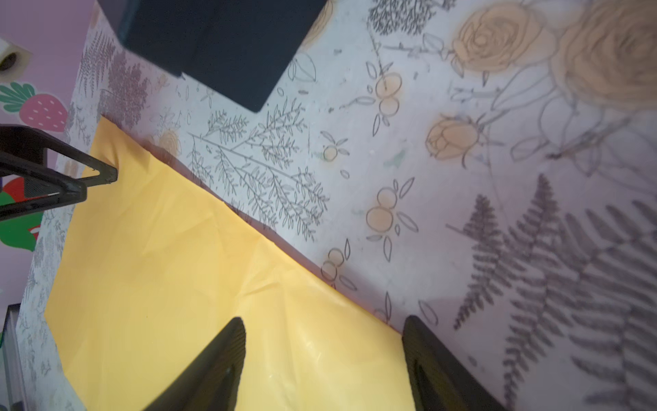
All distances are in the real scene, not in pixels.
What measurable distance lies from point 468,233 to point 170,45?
5.88 inches

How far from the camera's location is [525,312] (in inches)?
3.19

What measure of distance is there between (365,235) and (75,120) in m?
0.53

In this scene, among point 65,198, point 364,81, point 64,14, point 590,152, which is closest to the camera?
point 590,152

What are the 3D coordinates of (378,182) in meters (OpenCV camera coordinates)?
(0.027, -0.009, 0.112)

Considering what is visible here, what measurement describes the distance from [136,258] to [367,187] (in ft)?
0.79

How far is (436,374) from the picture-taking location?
0.07 m

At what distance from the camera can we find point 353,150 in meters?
0.12

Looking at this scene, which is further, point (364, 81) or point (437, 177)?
point (364, 81)

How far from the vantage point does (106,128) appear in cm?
30.3

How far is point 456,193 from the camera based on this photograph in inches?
3.75

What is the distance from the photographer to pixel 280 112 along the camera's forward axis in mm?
150

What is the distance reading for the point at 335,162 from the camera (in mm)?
126

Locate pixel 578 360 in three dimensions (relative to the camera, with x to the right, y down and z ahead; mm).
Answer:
(81, 48, 74)

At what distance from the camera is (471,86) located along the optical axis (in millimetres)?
96

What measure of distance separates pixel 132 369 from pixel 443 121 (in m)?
0.31

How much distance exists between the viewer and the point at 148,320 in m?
0.20

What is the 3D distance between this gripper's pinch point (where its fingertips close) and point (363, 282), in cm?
2.8

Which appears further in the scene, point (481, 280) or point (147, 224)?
point (147, 224)

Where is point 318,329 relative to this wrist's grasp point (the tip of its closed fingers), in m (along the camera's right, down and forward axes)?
(-0.004, 0.012, 0.026)

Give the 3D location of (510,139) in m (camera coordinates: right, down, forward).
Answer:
(0.071, -0.022, 0.088)

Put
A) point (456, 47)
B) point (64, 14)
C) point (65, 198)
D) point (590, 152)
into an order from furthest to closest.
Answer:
point (64, 14) > point (65, 198) > point (456, 47) > point (590, 152)

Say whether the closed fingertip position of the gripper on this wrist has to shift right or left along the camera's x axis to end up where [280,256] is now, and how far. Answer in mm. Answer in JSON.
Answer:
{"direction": "left", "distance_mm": 27}

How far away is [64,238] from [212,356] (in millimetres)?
459

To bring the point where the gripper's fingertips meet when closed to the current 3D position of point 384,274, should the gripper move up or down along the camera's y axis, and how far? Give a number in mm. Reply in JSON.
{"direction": "up", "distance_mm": 19}

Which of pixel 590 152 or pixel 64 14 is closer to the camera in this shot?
pixel 590 152

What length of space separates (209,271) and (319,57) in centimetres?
15.5
